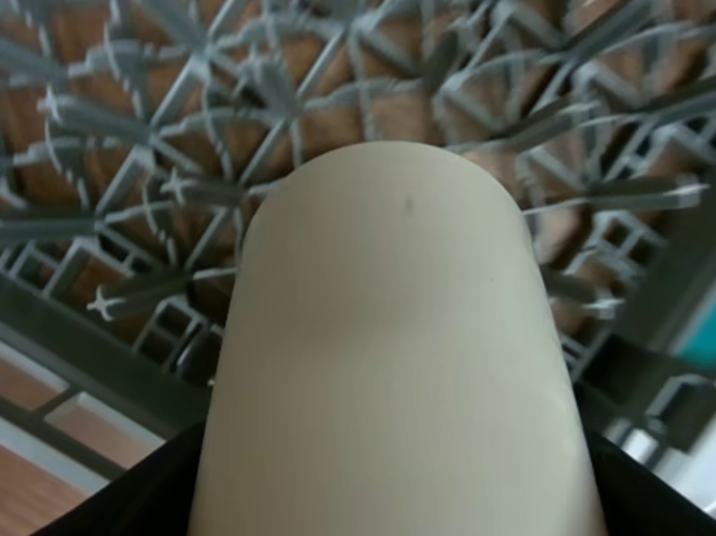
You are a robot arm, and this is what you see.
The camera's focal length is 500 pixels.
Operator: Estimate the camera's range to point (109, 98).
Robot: 25.7cm.
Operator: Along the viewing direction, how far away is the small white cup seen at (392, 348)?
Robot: 7.2cm.
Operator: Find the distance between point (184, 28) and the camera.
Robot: 24.8cm.
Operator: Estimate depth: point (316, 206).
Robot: 9.5cm.
